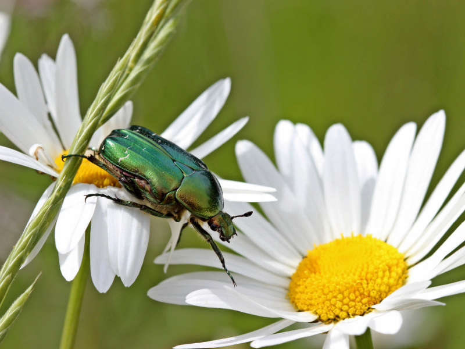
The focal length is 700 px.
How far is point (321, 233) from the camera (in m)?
0.086
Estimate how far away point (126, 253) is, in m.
0.065
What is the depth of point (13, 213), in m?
0.097
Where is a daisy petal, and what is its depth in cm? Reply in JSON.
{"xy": [419, 174], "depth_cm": 8.1}
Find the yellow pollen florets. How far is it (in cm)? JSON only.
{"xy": [347, 277], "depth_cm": 7.4}
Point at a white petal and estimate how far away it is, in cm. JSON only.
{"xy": [210, 281], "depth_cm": 7.4}
